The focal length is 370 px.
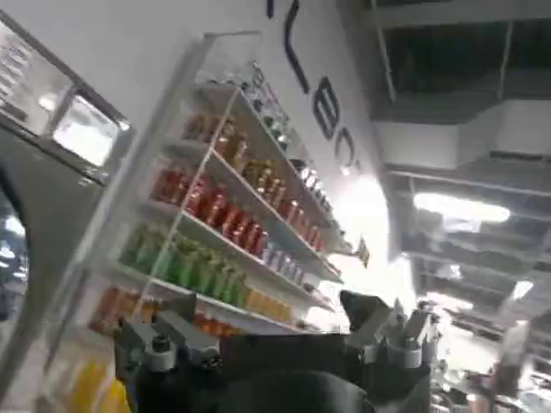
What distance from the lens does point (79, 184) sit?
605 millimetres

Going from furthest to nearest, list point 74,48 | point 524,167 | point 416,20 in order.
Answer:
point 524,167 > point 416,20 > point 74,48

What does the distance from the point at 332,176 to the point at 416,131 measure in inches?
57.21

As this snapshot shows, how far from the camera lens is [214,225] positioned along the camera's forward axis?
2110 millimetres

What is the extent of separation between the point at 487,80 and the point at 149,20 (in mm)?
3956

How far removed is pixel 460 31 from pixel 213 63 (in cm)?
309.9

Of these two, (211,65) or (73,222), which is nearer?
(73,222)

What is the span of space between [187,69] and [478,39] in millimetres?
3378

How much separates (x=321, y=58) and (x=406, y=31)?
1.627 m

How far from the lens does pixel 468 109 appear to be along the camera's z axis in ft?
13.843

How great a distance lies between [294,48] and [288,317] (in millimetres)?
2273

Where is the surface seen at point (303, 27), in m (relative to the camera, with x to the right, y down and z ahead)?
(0.205, -1.332, 2.802)

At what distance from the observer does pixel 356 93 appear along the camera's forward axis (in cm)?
397.0

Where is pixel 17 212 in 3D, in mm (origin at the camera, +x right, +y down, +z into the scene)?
(-400, 9, 549)

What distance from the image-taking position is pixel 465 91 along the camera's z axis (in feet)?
14.185

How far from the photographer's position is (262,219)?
2587 millimetres

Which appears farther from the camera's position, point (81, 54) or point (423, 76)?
point (423, 76)

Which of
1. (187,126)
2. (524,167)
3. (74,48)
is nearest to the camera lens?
(74,48)

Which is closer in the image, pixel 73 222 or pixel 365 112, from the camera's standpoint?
pixel 73 222

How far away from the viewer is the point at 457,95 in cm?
434.2

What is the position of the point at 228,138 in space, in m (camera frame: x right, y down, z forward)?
(-0.247, -0.351, 1.927)

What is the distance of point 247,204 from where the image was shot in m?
2.346

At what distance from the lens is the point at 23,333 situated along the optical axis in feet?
2.010
